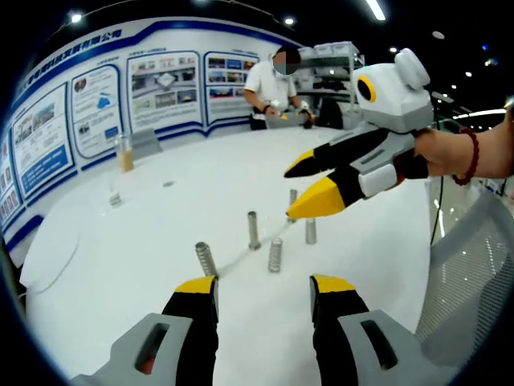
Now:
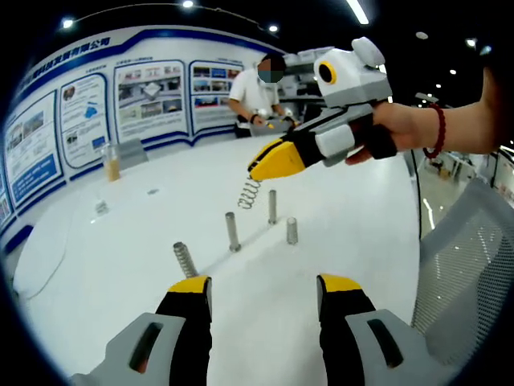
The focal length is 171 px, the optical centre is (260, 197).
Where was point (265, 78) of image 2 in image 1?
[280, 70]
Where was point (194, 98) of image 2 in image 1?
[209, 89]
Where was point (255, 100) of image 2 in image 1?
[271, 92]
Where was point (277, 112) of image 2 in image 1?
[293, 104]
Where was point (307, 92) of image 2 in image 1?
[324, 86]
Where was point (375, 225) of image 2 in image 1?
[390, 229]
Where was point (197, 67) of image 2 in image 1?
[212, 58]
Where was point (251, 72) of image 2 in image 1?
[267, 64]
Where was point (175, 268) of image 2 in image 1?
[193, 266]
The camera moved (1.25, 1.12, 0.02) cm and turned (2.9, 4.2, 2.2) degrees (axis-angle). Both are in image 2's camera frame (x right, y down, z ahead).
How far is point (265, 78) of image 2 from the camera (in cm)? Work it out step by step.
In image 1: (280, 70)
Lens distortion: too large to triangulate
Estimated depth ≈ 125.3 cm
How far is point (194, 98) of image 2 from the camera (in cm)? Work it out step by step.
In image 1: (209, 89)
Lens distortion: too large to triangulate
Estimated depth ≈ 191.2 cm
